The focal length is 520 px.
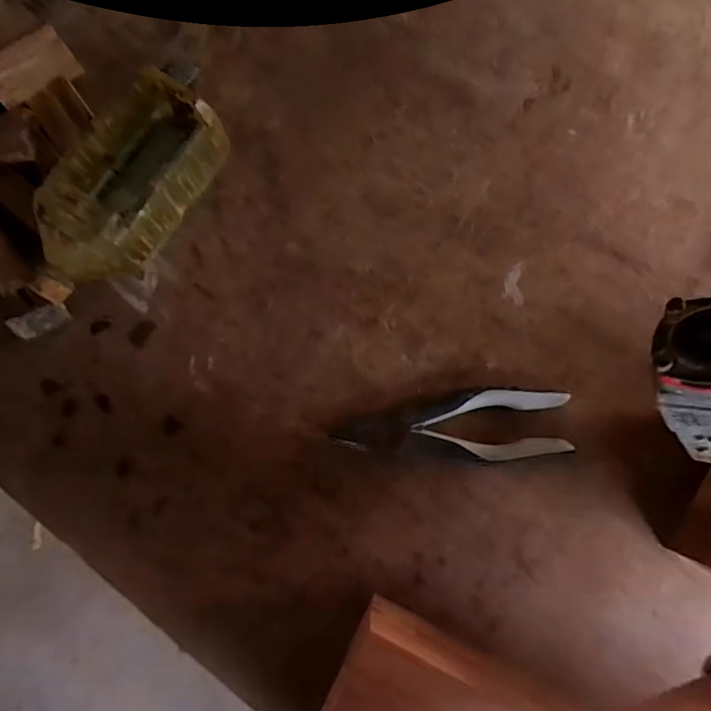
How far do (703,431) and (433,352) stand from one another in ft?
0.707

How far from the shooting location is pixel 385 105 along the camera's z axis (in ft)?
1.601

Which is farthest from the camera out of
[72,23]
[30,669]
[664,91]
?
[30,669]

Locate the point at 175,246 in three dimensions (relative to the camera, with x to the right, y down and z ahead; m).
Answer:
(-0.166, -0.100, 0.481)

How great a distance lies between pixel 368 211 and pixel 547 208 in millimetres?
160

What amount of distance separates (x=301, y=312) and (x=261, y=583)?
23.6 centimetres

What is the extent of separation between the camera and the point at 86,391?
0.467m

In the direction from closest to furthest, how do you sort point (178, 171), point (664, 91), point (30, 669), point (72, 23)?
point (178, 171)
point (664, 91)
point (72, 23)
point (30, 669)

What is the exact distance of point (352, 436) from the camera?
0.445 m

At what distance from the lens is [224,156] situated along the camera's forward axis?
465mm

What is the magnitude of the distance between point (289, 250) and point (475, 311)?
0.582 feet

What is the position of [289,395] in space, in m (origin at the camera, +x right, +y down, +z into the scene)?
(-0.058, 0.035, 0.460)

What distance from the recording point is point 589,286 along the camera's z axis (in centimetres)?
45.9

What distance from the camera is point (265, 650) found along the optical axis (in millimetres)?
436

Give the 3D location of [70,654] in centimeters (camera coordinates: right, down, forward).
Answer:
(-59.5, 62.4, 108.9)

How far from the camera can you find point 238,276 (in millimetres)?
479

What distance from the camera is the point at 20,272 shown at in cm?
45.9

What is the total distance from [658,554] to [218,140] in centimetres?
50.2

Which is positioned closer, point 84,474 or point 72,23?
point 84,474

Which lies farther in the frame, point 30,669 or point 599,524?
point 30,669

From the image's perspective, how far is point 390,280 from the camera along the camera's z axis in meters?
0.470

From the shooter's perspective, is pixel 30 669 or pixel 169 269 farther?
pixel 30 669

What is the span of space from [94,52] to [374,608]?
573 mm
